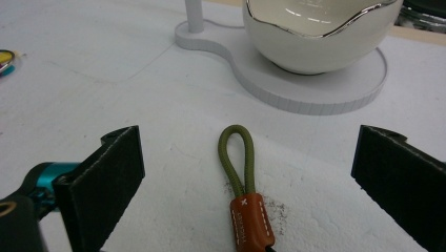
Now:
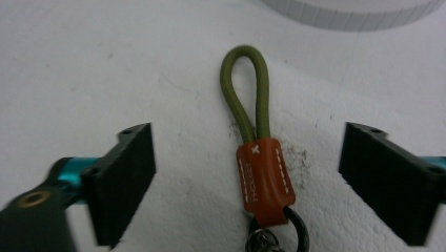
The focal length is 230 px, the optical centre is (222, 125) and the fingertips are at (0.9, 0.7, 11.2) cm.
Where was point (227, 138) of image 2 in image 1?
[223, 194]
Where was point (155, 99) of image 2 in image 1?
[167, 163]
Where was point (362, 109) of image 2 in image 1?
[324, 172]
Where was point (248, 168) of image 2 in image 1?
[239, 216]
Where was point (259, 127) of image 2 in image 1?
[247, 185]
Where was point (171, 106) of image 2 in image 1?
[180, 169]
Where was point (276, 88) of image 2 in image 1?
[260, 156]
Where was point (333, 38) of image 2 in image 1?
[301, 120]
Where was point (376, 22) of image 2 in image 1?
[330, 110]
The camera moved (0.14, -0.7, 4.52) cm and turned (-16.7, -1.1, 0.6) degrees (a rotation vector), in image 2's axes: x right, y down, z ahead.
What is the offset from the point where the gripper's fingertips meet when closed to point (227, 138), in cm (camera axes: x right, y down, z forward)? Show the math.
In image 1: (223, 194)
Lens distortion: small
Without the rotation = (223, 194) rotated by (16.7, 1.1, -0.6) degrees = (228, 125)
Disparity in y = 125 - 138 = -13 px
Pixels from centre = 125 - 125 = 0 px
Depth = (focal length × move down - pixels from centre × move ahead) / disparity = (230 × (-0.7) - 0 × 4.52) / (-13) = (-161 - 0) / (-13) = -161 / (-13) = 12.4 cm
Right of the camera = (x - centre x) × depth / focal length = (227 - 222) × 12.4 / 230 = 0.3 cm
Down from the camera = (y - centre y) × depth / focal length = (138 - 125) × 12.4 / 230 = 0.7 cm
From the fingertips = (right, down, depth) - fingertips = (0.3, 0.7, 12.4) - (0.9, 0.7, 11.2) = (-0.6, 0.0, 1.2) cm
Between the fingers? maybe
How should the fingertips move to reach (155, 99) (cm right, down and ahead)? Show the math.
In image 1: (167, 163)
Lens distortion: small
Without the rotation = (167, 163) rotated by (16.7, 1.1, -0.6) degrees = (172, 96)
Disparity in x = 172 - 155 = 17 px
Pixels from centre = 172 - 222 = -50 px
Depth = (focal length × move right - pixels from centre × move ahead) / disparity = (230 × 0.14 - (-50) × 4.52) / 17 = (32.2 - (-226)) / 17 = 258.2 / 17 = 15.2 cm
Right of the camera = (x - centre x) × depth / focal length = (155 - 222) × 15.2 / 230 = -4.4 cm
Down from the camera = (y - centre y) × depth / focal length = (99 - 125) × 15.2 / 230 = -1.7 cm
From the fingertips = (right, down, depth) - fingertips = (-4.4, -1.7, 15.2) - (0.9, 0.7, 11.2) = (-5.3, -2.4, 4.0) cm
Between the fingers? no
